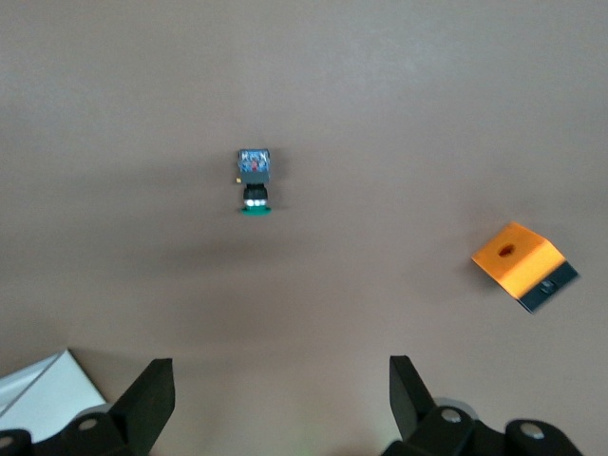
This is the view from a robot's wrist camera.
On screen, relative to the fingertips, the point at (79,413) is lower.
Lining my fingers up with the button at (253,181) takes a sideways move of 2 inches to the left.
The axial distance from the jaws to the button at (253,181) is 11 inches.
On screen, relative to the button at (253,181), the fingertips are lower.
